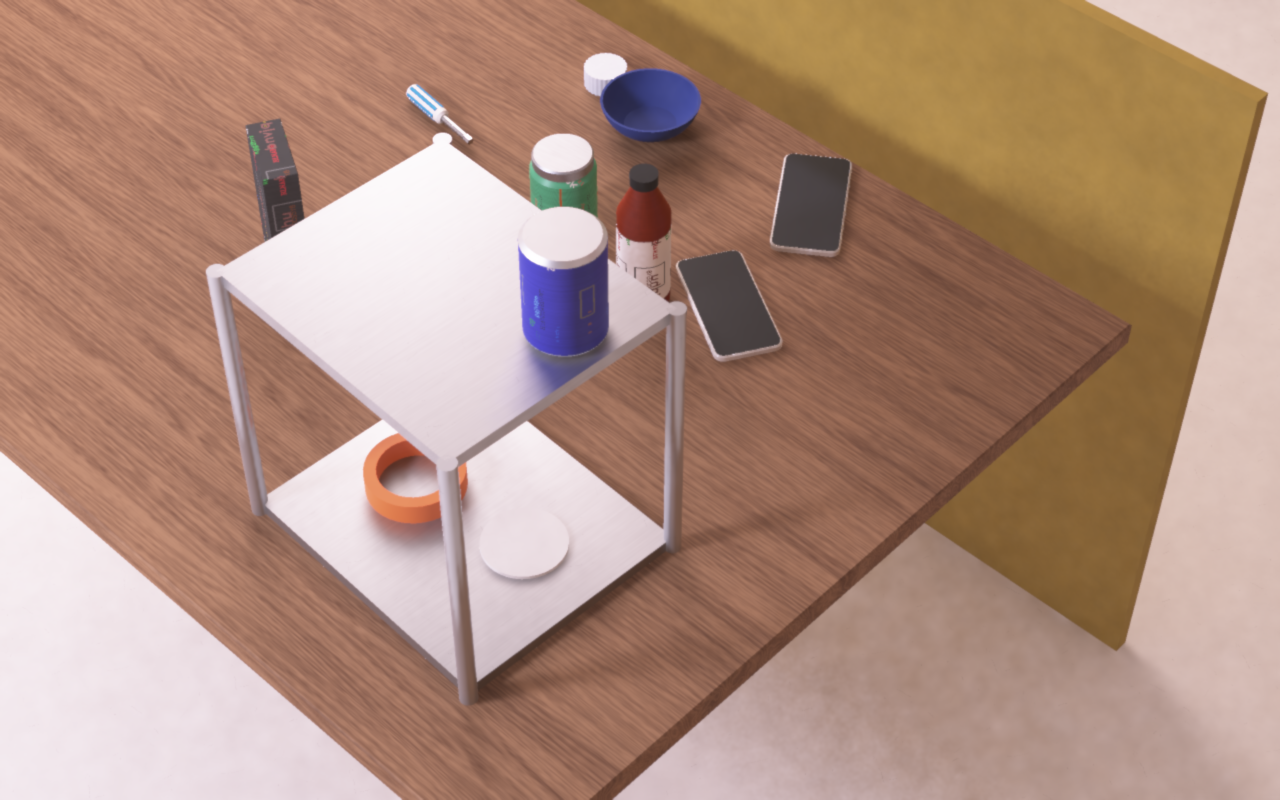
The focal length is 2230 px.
Compare the depth of the cap at x=602, y=71 and pixel x=854, y=497; which is closer to the camera? pixel x=854, y=497
Compare the depth of pixel x=602, y=481 and the screwdriver at x=435, y=110; which is closer to the camera? pixel x=602, y=481
Compare the depth of pixel x=785, y=789 and the jar at x=564, y=174; which is closer to the camera? the jar at x=564, y=174
Does the gap between the lens and the phone at x=811, y=205 exceed 100 cm? Yes or no? yes
Range to pixel x=441, y=324? about 191 cm
